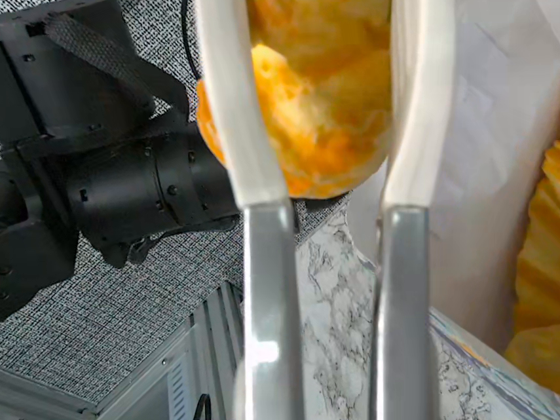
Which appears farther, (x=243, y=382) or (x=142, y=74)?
(x=142, y=74)

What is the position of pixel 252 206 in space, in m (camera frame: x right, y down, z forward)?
(-0.004, -0.001, 0.066)

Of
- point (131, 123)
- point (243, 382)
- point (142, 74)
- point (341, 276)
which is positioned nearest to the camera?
point (243, 382)

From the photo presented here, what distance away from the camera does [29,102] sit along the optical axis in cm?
22.3

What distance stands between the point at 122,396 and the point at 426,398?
2.557 feet

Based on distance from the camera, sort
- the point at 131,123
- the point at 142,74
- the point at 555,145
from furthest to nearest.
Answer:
the point at 555,145
the point at 131,123
the point at 142,74

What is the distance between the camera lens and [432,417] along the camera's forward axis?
60 millimetres

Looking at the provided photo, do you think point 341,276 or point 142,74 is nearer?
point 142,74

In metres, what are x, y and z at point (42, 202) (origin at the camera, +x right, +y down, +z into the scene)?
(-0.116, -0.005, 0.240)

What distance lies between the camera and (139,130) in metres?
0.251

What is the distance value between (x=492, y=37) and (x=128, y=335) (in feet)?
2.162

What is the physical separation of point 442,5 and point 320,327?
506 mm

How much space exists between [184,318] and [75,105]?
0.564 metres

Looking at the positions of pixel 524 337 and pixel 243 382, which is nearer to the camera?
pixel 243 382

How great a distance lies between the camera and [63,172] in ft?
0.816

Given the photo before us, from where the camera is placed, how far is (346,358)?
0.493m

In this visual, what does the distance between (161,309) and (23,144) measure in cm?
52.7

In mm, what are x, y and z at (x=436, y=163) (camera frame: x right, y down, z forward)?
(24, -7, 64)

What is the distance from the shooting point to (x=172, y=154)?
24.5cm

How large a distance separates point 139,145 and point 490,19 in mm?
219

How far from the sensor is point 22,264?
0.784ft

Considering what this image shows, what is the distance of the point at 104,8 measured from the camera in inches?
8.54

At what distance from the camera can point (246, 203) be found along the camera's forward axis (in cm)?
6.6
